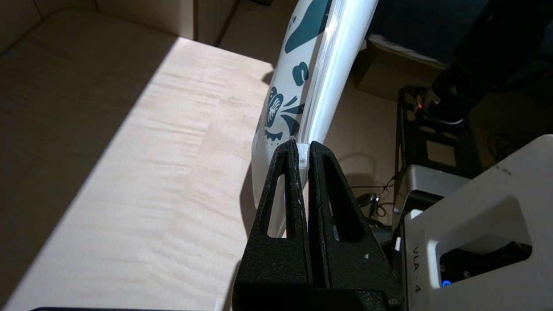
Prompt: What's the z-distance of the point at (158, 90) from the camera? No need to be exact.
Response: 0.33 metres

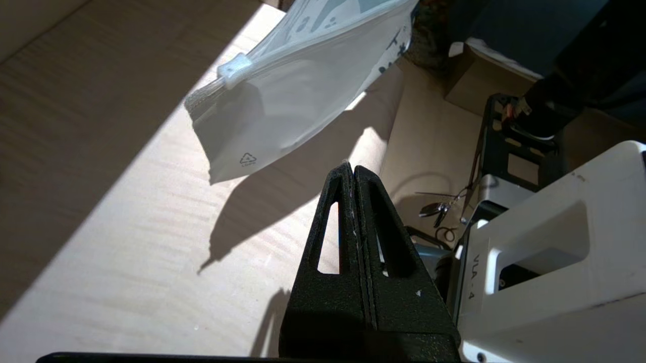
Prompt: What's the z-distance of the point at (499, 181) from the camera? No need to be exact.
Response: 0.52 metres

